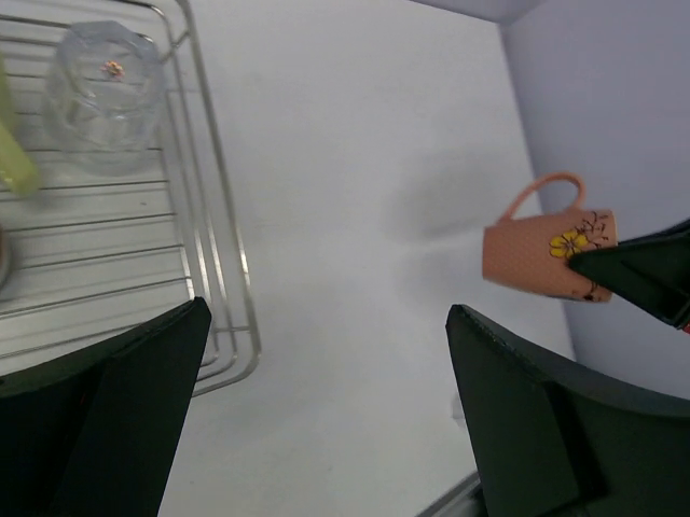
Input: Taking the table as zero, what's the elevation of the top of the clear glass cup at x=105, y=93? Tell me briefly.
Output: It reaches 0.115 metres.
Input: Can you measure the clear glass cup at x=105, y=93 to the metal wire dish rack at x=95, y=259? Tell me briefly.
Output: That's roughly 0.146 metres.
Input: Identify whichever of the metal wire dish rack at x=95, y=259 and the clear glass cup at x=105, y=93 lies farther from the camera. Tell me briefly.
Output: The metal wire dish rack is further.
